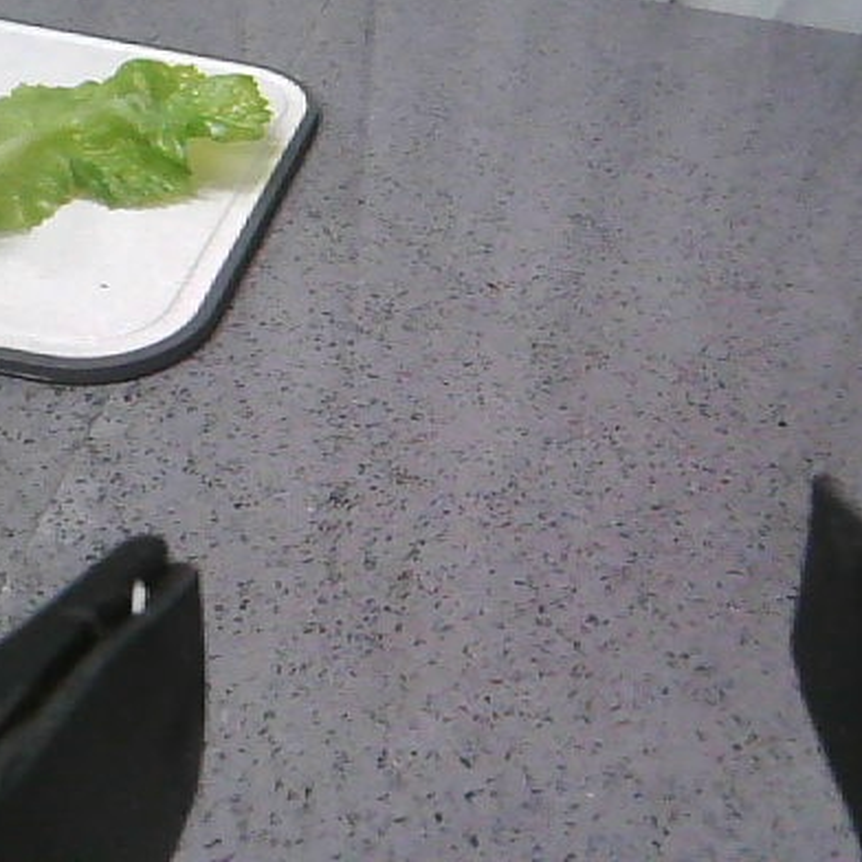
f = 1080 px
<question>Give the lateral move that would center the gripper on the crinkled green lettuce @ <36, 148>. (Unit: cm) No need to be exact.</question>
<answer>18 cm left.</answer>
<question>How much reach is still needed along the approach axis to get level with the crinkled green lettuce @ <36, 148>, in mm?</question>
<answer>Approx. 332 mm.</answer>
